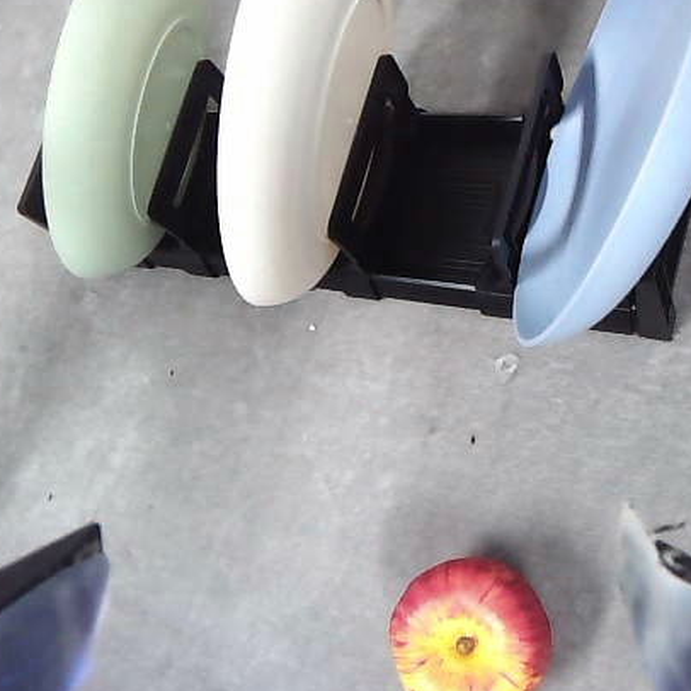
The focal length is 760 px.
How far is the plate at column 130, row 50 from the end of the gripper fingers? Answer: 32.7 centimeters
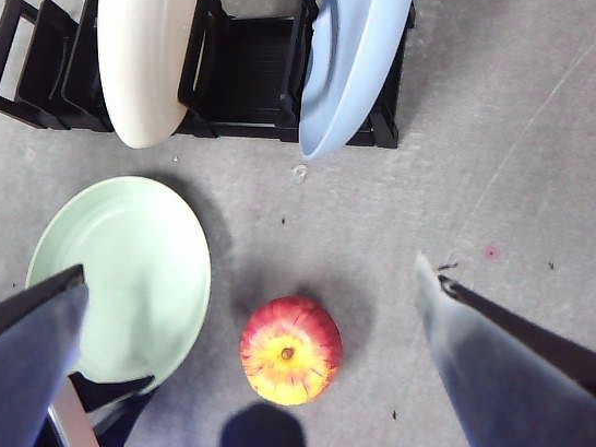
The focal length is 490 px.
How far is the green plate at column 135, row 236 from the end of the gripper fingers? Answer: 35.5 centimeters
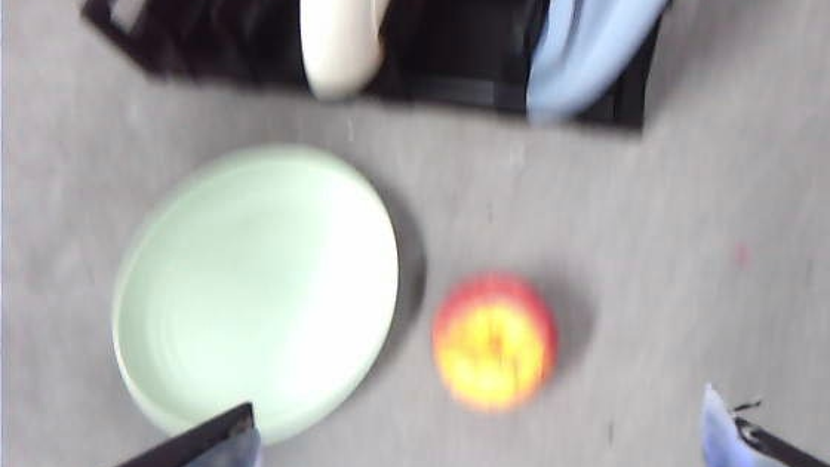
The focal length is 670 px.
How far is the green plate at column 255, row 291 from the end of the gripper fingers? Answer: 36.4 centimeters
